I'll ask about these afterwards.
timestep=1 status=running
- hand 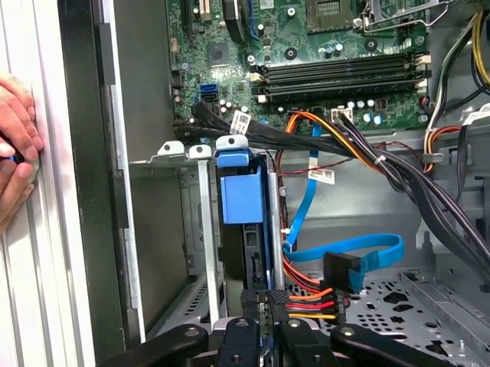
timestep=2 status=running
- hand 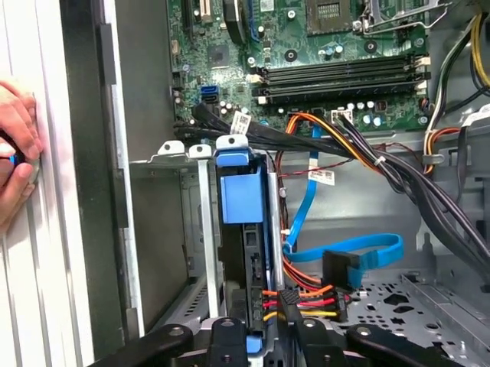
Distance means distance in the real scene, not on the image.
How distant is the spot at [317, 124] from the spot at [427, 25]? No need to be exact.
15 cm
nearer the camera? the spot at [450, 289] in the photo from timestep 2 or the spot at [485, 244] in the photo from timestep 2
the spot at [485, 244] in the photo from timestep 2
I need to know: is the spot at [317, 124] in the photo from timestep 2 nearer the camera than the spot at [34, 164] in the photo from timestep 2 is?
yes
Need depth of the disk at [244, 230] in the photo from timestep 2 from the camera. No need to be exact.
17 cm
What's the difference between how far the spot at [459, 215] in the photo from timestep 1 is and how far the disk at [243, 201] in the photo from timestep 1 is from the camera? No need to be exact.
3 cm
